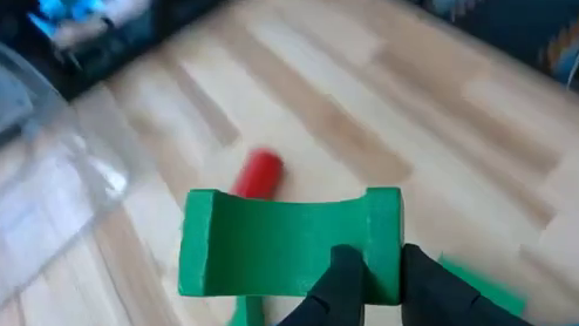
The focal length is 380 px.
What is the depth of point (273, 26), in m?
0.458
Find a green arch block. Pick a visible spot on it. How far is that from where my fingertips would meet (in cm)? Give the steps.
Where the fingertips would meet: at (378, 267), depth ≈ 11.0 cm
Green arch block: at (258, 243), depth ≈ 11.6 cm
Ahead = object depth − fingertip depth = 11.6 − 11.0 = 0.6 cm
Right of the fingertips ≈ -3.6 cm
Down from the fingertips ≈ -0.6 cm
Total distance = √(ahead² + right² + down²) = √(0.6² + (-3.6)² + (-0.6)²) = 3.7 cm
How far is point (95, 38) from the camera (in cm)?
47.6
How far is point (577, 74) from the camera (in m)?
0.298
